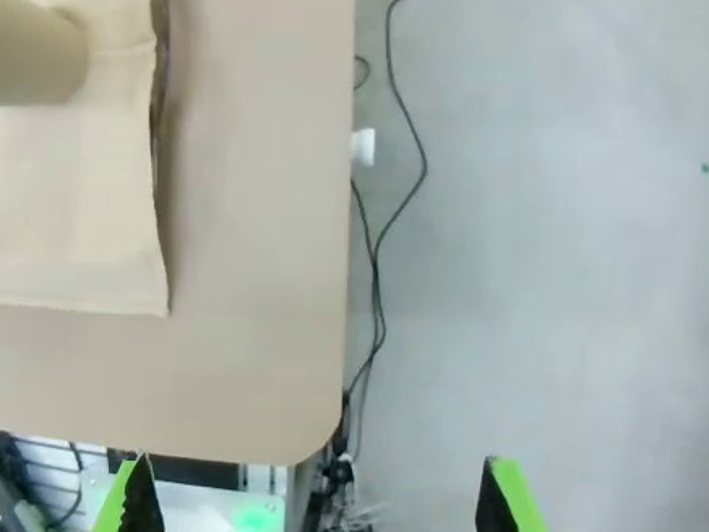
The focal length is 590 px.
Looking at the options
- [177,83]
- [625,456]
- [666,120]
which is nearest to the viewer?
[177,83]

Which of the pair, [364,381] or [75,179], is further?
[364,381]

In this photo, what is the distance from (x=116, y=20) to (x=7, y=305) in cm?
24.1

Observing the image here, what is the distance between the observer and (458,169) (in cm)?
126.8

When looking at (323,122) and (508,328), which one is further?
(508,328)

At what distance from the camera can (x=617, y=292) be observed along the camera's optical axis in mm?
1291

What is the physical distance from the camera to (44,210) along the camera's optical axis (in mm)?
384

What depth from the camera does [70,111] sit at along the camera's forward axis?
37.9cm

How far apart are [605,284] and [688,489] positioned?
0.672 m

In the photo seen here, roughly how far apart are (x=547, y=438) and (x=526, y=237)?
504 mm

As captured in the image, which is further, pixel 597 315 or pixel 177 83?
pixel 597 315

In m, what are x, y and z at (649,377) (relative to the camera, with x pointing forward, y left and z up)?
(1.325, -0.739, -0.264)

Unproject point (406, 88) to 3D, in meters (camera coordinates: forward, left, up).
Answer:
(1.243, -0.116, 0.387)

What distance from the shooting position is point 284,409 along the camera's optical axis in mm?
419

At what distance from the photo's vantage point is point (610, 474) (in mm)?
1374

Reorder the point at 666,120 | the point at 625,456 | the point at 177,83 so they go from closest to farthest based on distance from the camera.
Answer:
1. the point at 177,83
2. the point at 666,120
3. the point at 625,456

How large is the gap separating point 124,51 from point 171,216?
122 mm

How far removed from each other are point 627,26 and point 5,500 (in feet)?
4.797

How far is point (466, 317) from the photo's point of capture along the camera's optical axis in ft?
4.351

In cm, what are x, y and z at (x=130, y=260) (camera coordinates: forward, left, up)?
(37.8, 15.1, 0.5)

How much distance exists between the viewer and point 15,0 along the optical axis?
265 millimetres

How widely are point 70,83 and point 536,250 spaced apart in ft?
3.645

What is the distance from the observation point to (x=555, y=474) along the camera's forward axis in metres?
1.383
